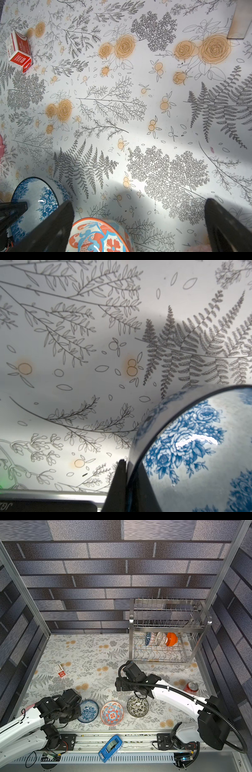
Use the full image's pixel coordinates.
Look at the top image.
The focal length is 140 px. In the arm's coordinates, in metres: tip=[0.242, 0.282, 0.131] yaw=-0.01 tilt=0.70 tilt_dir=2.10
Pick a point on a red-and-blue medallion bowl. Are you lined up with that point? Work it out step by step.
Red-and-blue medallion bowl: at (100, 238)
Where the gripper would land if lowered vertically: (172, 173)
Offset right in the picture ~ -0.117 m
Offset up in the picture ~ -0.101 m
Picture right, in the arm's axes = (cos(yaw), sin(yaw)) = (cos(-0.01), sin(-0.01)) = (1.000, -0.010)
Picture up, in the arm's axes = (-sin(yaw), cos(yaw)) = (0.010, 1.000)
Move = offset right * picture right + offset up * picture up = -0.117 * (1.000, -0.010) + (-0.101) * (0.010, 1.000) = (-0.118, -0.100) m
New position = tip + move = (0.242, 0.282) + (-0.118, -0.100) = (0.124, 0.182) m
Distance to move = sqrt((-0.118)**2 + (-0.100)**2) = 0.155 m
Lined up (within 0.02 m)? 0.155 >= 0.02, so no
